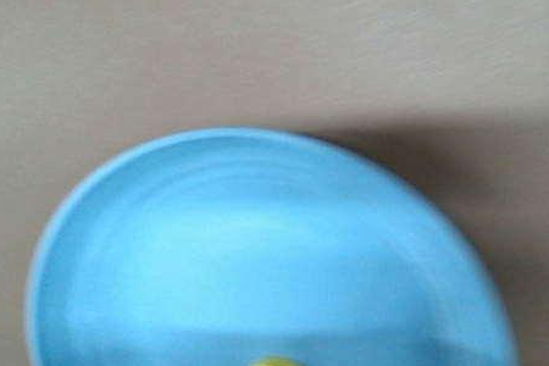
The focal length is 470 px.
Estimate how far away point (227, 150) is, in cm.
17.6
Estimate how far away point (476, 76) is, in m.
0.166
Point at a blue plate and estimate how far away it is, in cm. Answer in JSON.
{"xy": [216, 250], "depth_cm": 20.0}
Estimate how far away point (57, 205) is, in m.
0.212
